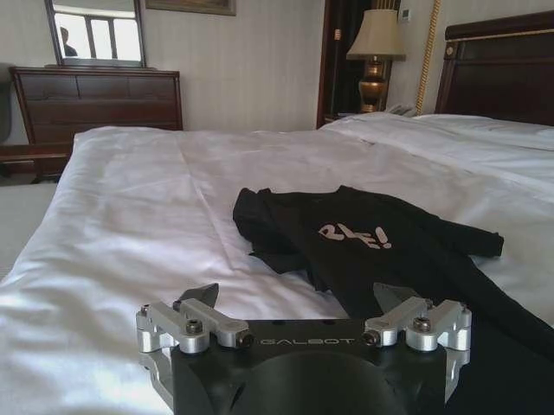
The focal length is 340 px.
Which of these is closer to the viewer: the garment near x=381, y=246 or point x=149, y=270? Point x=149, y=270
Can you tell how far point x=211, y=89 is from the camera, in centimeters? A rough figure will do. Approximately 341 centimeters
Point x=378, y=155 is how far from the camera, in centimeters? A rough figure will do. Approximately 115 centimeters
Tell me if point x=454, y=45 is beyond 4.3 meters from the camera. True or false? False
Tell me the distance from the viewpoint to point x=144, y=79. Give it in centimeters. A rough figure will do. Approximately 272 centimeters
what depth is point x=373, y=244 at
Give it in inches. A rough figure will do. Approximately 22 inches
